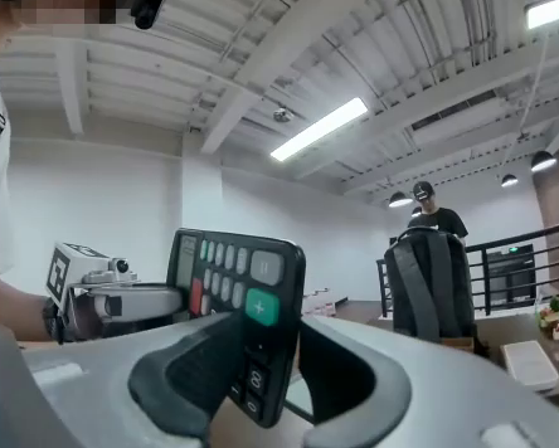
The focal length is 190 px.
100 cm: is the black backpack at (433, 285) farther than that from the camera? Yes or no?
No
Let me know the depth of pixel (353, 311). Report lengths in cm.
Approximately 341.6 cm
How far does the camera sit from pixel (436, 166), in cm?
Approximately 405.7 cm
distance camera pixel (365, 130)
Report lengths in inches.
Approximately 98.9 in
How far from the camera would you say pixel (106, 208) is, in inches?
Approximately 65.2 in
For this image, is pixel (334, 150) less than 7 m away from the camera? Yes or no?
Yes
